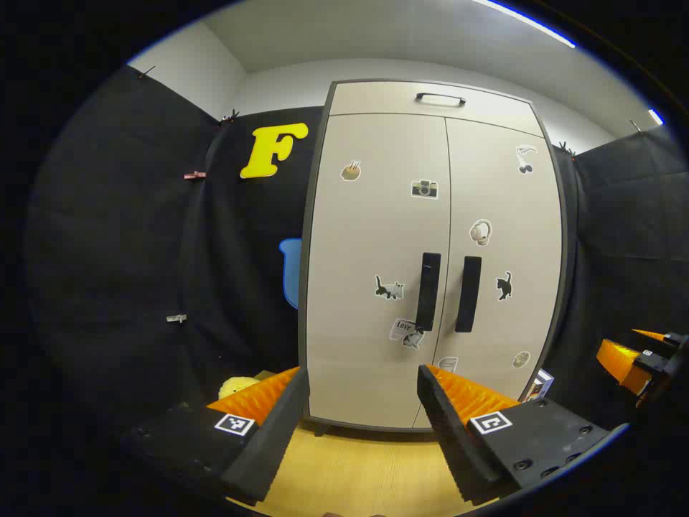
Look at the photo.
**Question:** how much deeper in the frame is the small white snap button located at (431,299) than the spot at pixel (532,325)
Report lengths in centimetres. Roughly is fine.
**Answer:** This image doesn't seem to have a small white snap button in it.

